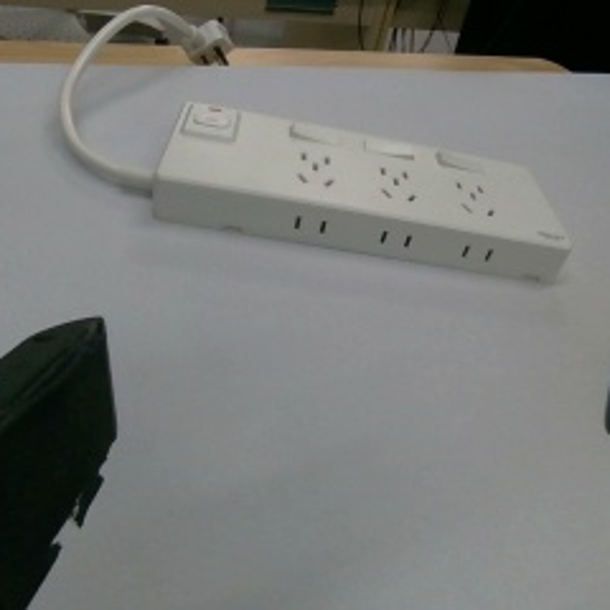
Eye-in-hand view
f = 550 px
What is the depth value of the plug at column 207, row 44 (cm)?
43.8
How long is the power strip at column 268, row 176, as best you can tell (cm)?
21.3
Could you tell me how far apart the plug at column 207, row 44 and the power strip at column 268, row 176 really are (cm)?
22.4
